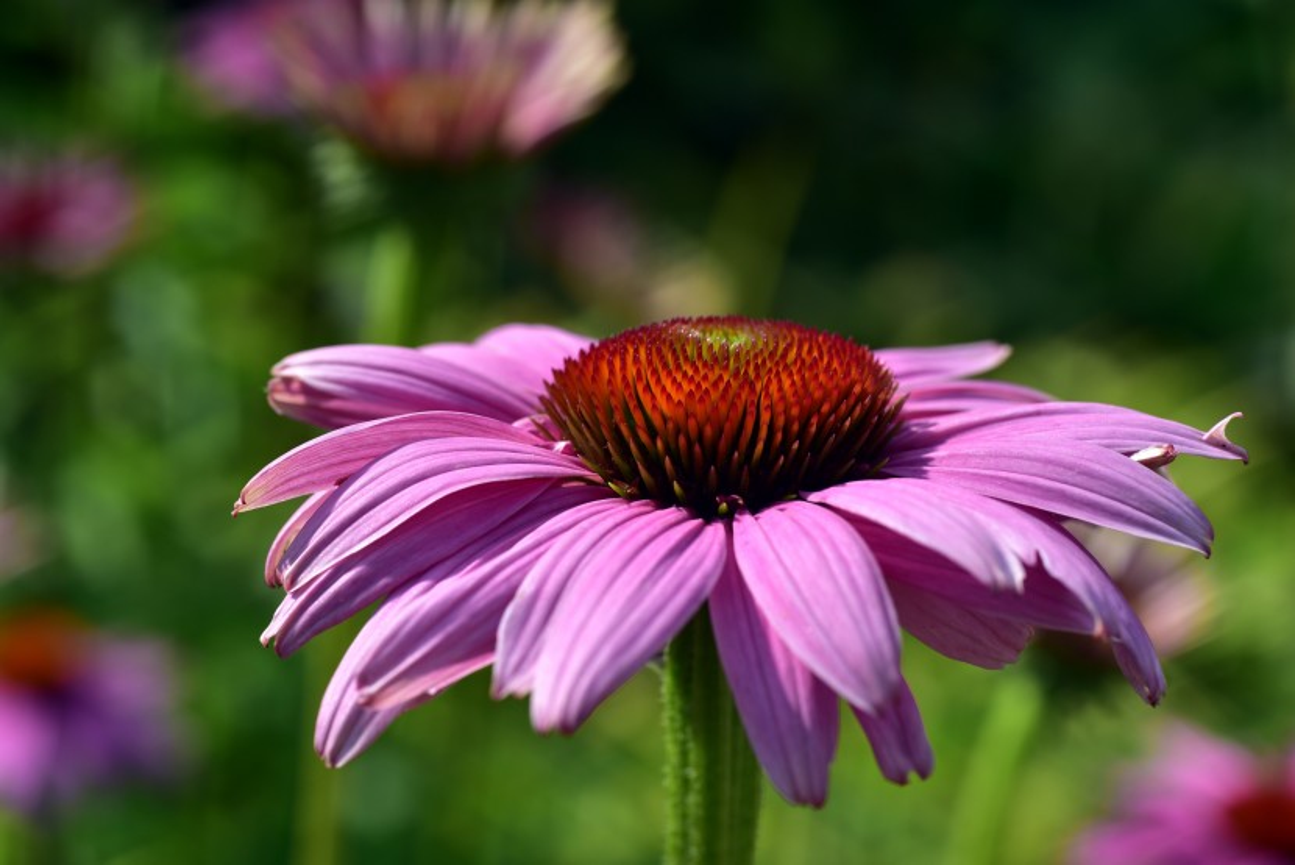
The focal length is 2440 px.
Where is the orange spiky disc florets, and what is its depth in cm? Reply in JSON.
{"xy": [724, 411], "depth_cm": 23.5}
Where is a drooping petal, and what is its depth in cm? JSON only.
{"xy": [1072, 428], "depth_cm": 23.1}
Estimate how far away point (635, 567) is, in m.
0.21
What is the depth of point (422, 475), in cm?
22.1
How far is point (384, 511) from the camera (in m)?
0.22
